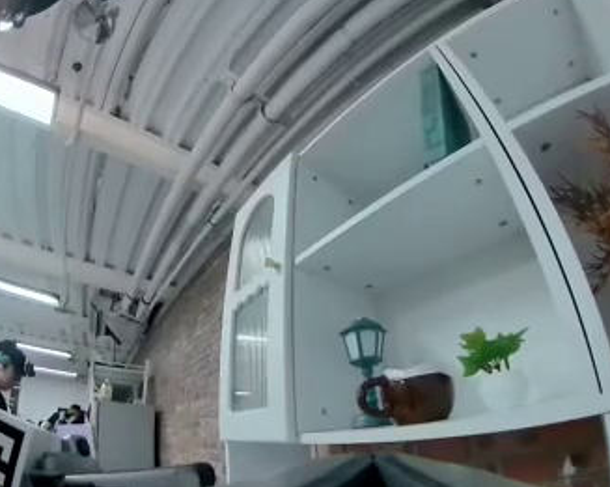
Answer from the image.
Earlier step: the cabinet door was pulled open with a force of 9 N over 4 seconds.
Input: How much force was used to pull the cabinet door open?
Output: The door was pulled open with a force of 9 N.
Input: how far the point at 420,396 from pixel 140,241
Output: 311.4 centimeters.
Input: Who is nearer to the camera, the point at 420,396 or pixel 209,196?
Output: The point at 420,396.
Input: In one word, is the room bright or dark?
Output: Bright
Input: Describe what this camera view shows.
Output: A white wall cabinet with an open door holds a few items on its shelves, including a green lantern, a brown mug-like container and a leafy plant in a white pot. Behind it are a brick wall and a white ceiling with exposed pipes and bright light fixtures. Part of a person is visible at the left edge.
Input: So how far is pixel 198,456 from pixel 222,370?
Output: 128.9 centimeters.
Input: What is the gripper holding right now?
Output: Nothing that can be seen.
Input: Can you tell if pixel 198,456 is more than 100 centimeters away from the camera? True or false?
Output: True.
